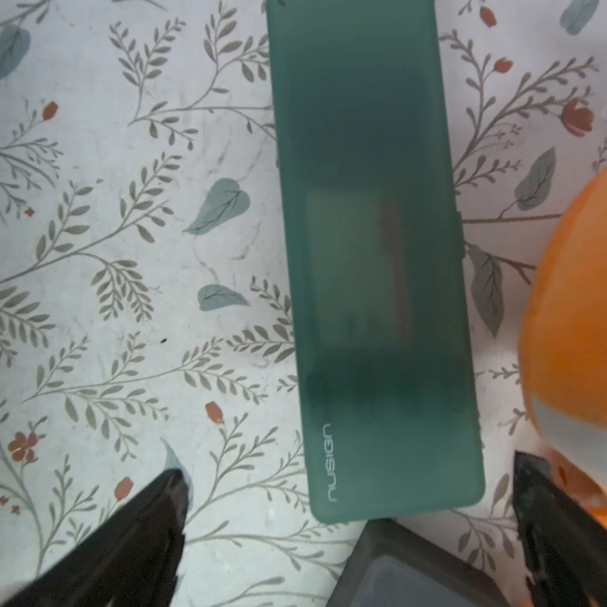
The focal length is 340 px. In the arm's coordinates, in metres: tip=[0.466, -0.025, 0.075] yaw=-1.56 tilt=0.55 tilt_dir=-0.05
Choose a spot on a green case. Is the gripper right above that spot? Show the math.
Green case: at (393, 453)
Where the gripper would land: (349, 445)
Offset right in the picture ≈ 0.017 m
Offset up in the picture ≈ -0.002 m
Picture right, in the arm's axes = (cos(yaw), sin(yaw)) = (cos(-1.56), sin(-1.56)) = (0.011, -1.000)
Picture up, in the arm's axes = (-sin(yaw), cos(yaw)) = (1.000, 0.011)
Move = offset right × picture right + offset up × picture up = 0.017 × (0.011, -1.000) + (-0.002) × (1.000, 0.011) = (-0.002, -0.017) m
Goal = tip + move = (0.466, -0.025) + (-0.002, -0.017) = (0.464, -0.042) m
Distance to move = √((-0.002)² + (-0.017)²) = 0.017 m
Lined up (within 0.02 m)? 0.017 < 0.02, so yes
